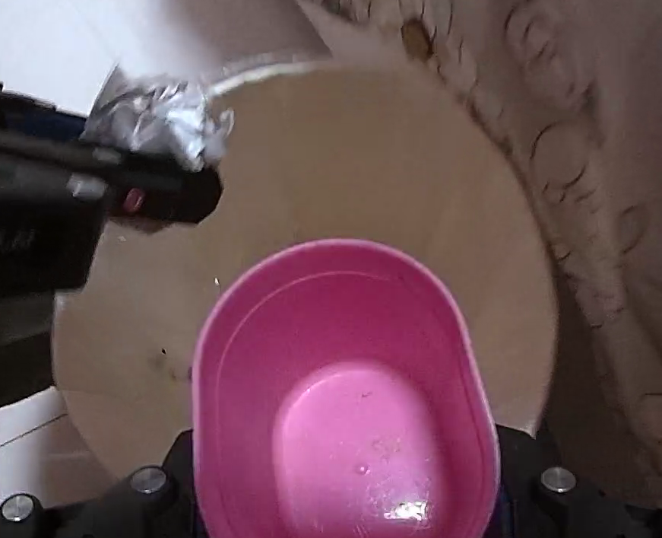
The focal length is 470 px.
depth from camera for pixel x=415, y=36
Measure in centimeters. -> That's 21.1 cm.
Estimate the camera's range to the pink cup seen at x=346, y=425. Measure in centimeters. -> Somewhere near 9.7 cm.
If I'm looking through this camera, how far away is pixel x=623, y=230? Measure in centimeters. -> It's roughly 9.7 cm from the lens.
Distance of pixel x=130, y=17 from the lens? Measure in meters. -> Approximately 0.647 m.
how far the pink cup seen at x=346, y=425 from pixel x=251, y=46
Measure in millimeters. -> Somewhere around 617 mm.
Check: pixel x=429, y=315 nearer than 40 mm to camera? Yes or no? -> no
